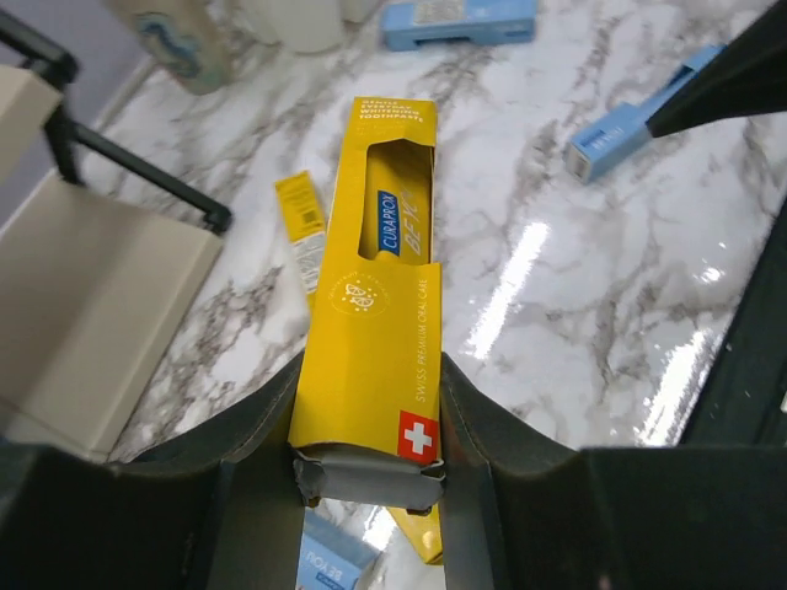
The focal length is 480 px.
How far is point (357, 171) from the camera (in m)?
0.165
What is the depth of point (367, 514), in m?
0.389
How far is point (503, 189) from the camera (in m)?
0.462
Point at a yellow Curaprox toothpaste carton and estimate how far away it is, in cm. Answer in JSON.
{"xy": [364, 429], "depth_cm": 10.6}
